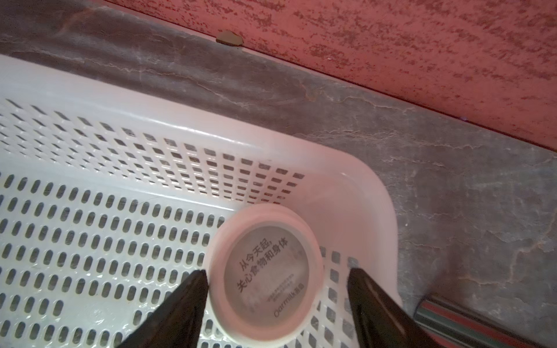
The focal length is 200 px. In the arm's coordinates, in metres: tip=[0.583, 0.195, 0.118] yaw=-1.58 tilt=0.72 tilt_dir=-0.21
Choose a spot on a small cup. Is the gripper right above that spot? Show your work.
Small cup: at (264, 254)
Going straight down, the gripper lands at: (269, 270)
Gap right in the image ~ -0.004 m
Gap up in the image ~ 0.009 m
Image right, in the arm's axes = (cos(yaw), sin(yaw)) = (cos(-1.58), sin(-1.58)) = (-0.009, -1.000)
Image up, in the arm's axes = (-sin(yaw), cos(yaw)) = (1.000, -0.009)
Move = gap right * image right + gap up * image up = -0.004 * (-0.009, -1.000) + 0.009 * (1.000, -0.009) = (0.009, 0.004) m
Target = tip + move = (0.583, 0.195) + (0.009, 0.004) = (0.592, 0.199) m
Distance to move = sqrt(0.009**2 + 0.004**2) = 0.010 m
Lined up (within 0.02 m)? 0.010 < 0.02, so yes
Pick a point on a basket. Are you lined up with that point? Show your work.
Basket: at (128, 170)
Going straight down, the gripper lands at: (269, 270)
Gap right in the image ~ -0.106 m
Gap up in the image ~ 0.061 m
Image right, in the arm's axes = (cos(yaw), sin(yaw)) = (cos(-1.58), sin(-1.58)) = (-0.009, -1.000)
Image up, in the arm's axes = (-sin(yaw), cos(yaw)) = (1.000, -0.009)
Move = gap right * image right + gap up * image up = -0.106 * (-0.009, -1.000) + 0.061 * (1.000, -0.009) = (0.062, 0.105) m
Target = tip + move = (0.583, 0.195) + (0.062, 0.105) = (0.645, 0.300) m
Distance to move = sqrt(0.062**2 + 0.105**2) = 0.122 m
Lined up (within 0.02 m)? 0.122 >= 0.02, so no
